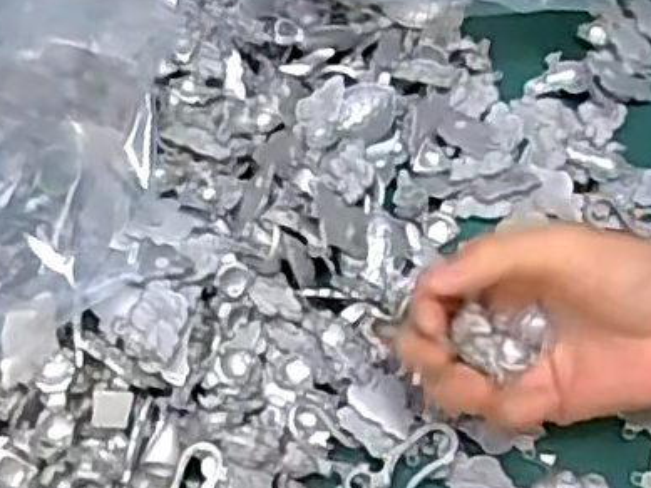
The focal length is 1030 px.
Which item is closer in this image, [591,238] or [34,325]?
[591,238]

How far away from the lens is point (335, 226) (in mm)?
460

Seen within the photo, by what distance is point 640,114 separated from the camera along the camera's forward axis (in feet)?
1.671

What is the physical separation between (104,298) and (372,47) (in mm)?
202

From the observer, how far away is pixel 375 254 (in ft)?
1.555

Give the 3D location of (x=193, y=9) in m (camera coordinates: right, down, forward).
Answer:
(-0.072, -0.128, 0.553)

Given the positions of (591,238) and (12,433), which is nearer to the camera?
(591,238)

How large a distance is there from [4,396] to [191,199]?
11.4 centimetres

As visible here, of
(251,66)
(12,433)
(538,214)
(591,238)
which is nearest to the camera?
(591,238)

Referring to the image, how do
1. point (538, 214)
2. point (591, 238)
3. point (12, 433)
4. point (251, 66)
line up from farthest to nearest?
point (251, 66)
point (538, 214)
point (12, 433)
point (591, 238)

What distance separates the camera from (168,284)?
42.5 cm

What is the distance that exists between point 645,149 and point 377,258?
0.145m

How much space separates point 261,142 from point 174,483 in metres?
0.156

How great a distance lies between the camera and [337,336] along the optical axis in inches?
17.61

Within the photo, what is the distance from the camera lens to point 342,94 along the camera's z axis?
500 mm

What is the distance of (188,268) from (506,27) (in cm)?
22.2

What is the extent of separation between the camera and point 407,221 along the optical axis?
0.485 meters

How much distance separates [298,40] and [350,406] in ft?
0.606

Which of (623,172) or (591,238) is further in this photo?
(623,172)

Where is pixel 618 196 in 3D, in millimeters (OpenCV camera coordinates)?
(139, -23, 482)

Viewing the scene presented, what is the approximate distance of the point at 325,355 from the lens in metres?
0.444

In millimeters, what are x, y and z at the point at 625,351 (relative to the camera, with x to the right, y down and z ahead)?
(113, 41, 388)

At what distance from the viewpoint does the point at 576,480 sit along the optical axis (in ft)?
1.364
